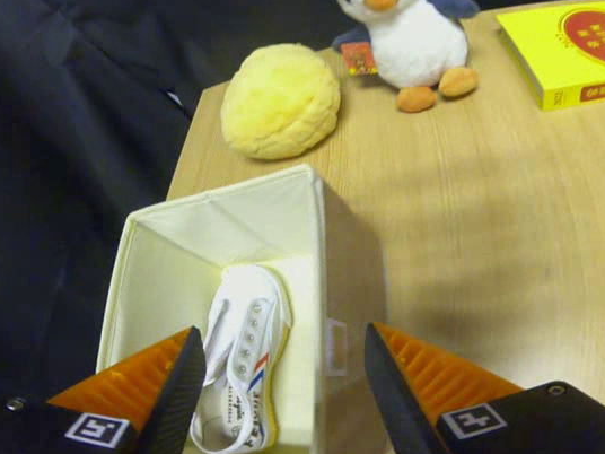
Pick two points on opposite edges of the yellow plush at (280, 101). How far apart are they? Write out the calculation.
Real span ≈ 13.8 cm
Edge pixels: (222, 101), (339, 101)
Span in the image = 339 - 222 = 117 px
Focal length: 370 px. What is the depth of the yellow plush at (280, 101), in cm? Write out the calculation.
Distance = focal length * real span / span in the image = 370 * 13.8 / 117 = 43.6 cm
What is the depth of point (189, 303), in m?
0.343
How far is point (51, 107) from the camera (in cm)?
75.9
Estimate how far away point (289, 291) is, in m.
0.364
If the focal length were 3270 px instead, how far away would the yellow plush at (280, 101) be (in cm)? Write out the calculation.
Distance = focal length * real span / span in the image = 3270 * 13.8 / 117 = 385.7 cm
